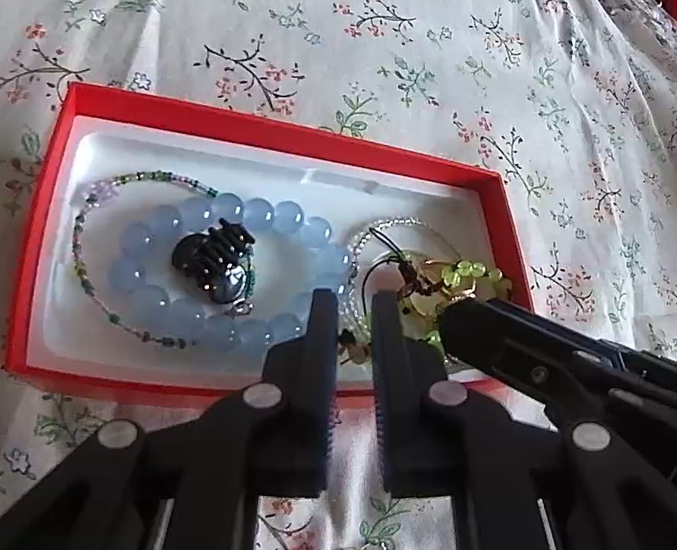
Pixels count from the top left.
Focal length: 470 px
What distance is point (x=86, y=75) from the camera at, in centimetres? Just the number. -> 17.5
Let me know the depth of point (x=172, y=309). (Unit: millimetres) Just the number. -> 132
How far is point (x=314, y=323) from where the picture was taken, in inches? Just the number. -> 4.2
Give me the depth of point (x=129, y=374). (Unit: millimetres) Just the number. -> 120
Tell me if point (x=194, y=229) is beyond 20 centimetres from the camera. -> no
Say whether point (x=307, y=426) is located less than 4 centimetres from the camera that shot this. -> no
